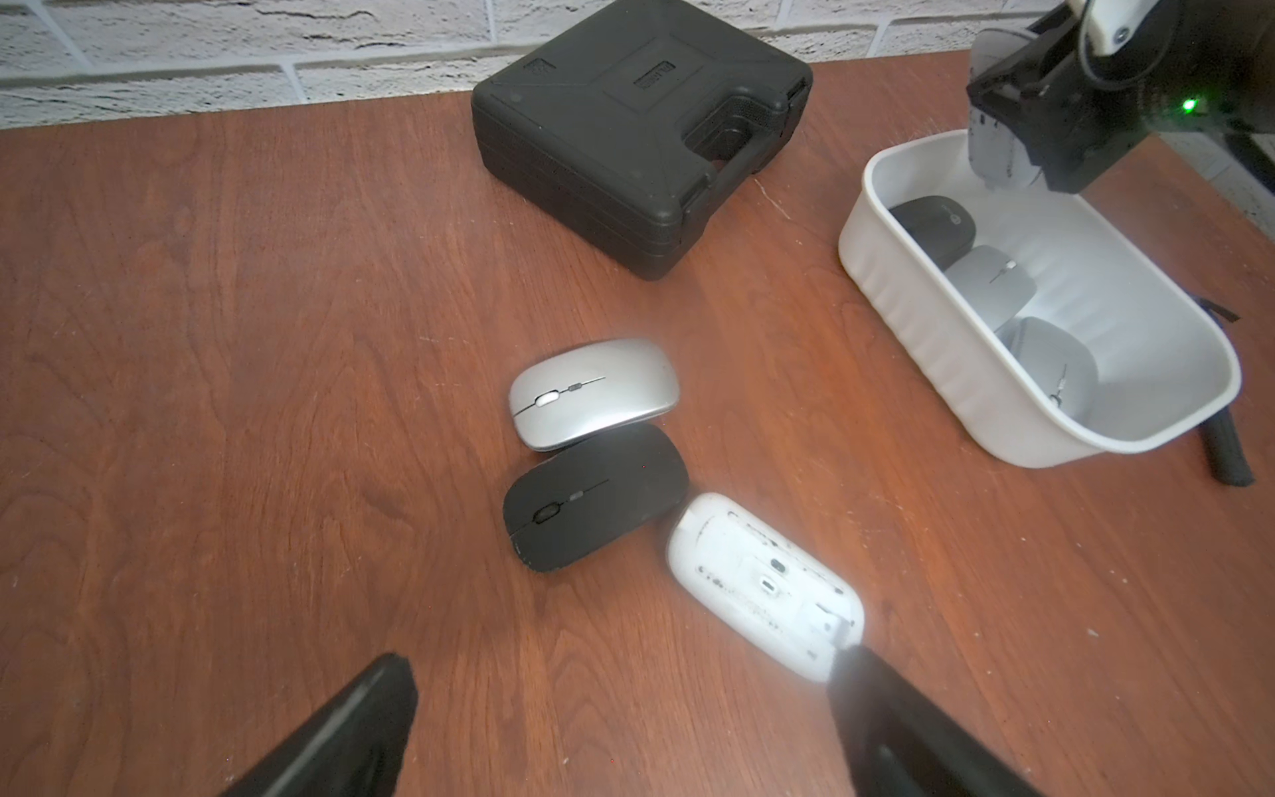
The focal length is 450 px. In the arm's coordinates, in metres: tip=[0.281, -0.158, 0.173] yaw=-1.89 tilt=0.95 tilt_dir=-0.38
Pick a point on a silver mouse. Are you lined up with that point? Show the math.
Silver mouse: pixel (604, 386)
Where the gripper would land if lowered straight down: (602, 660)
Offset right in the image ≈ -0.004 m
Offset up in the image ≈ 0.142 m
Image right, in the arm's axes = (cos(yaw), sin(yaw)) = (cos(-1.89), sin(-1.89)) = (-0.314, -0.949)
Image up, in the arm's axes = (-sin(yaw), cos(yaw)) = (0.949, -0.314)
Move = offset right * image right + offset up * image up = -0.004 * (-0.314, -0.949) + 0.142 * (0.949, -0.314) = (0.136, -0.041) m
Target = tip + move = (0.281, -0.158) + (0.136, -0.041) = (0.417, -0.199) m
Distance to move = sqrt(0.136^2 + (-0.041)^2) = 0.142 m
Lined up (within 0.02 m)? 0.142 >= 0.02, so no
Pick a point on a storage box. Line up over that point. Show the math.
Storage box: pixel (1104, 294)
Where the gripper would land if lowered straight down: (602, 660)
Offset right in the image ≈ 0.368 m
Offset up in the image ≈ 0.225 m
Image right, in the arm's axes = (cos(yaw), sin(yaw)) = (cos(-1.89), sin(-1.89)) = (-0.314, -0.949)
Image up, in the arm's axes = (-sin(yaw), cos(yaw)) = (0.949, -0.314)
Move = offset right * image right + offset up * image up = 0.368 * (-0.314, -0.949) + 0.225 * (0.949, -0.314) = (0.098, -0.420) m
Target = tip + move = (0.281, -0.158) + (0.098, -0.420) = (0.379, -0.578) m
Distance to move = sqrt(0.098^2 + (-0.420)^2) = 0.431 m
Lined up already (within 0.02 m)? 0.431 >= 0.02, so no
